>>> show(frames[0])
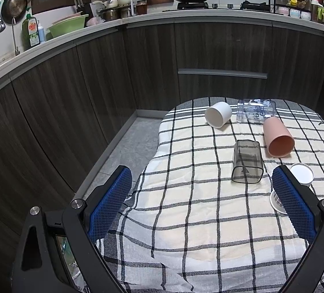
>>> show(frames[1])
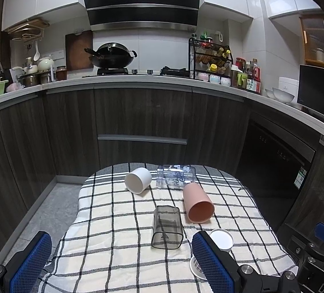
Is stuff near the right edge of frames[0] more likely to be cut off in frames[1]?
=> no
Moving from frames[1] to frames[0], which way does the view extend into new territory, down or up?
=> down
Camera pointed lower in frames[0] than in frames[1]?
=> yes
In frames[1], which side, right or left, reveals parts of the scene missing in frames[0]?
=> right
